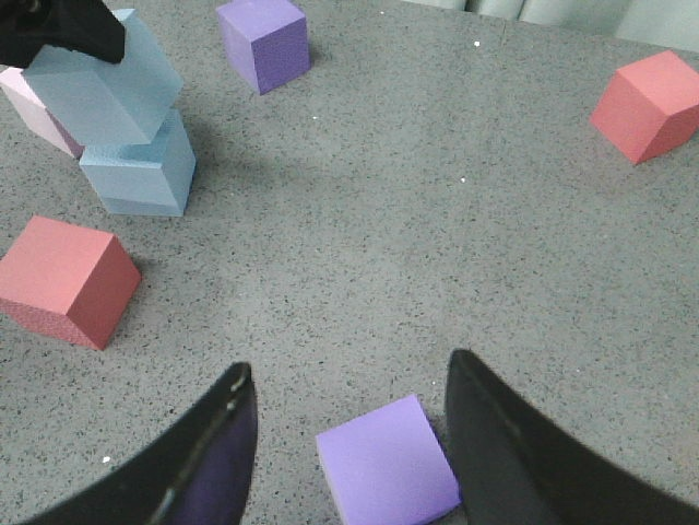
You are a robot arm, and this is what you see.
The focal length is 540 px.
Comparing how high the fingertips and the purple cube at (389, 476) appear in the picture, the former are higher.
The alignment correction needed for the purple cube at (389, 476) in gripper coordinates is 19 millimetres right and 139 millimetres down.
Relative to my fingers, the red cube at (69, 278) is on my left.
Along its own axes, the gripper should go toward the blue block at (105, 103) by 152 millimetres left and 38 millimetres up.
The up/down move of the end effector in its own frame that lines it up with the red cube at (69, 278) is 66 millimetres down.
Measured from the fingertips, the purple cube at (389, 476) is 189 millimetres away.
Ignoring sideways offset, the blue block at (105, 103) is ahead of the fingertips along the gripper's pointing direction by 243 millimetres.
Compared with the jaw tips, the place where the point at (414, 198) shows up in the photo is higher.
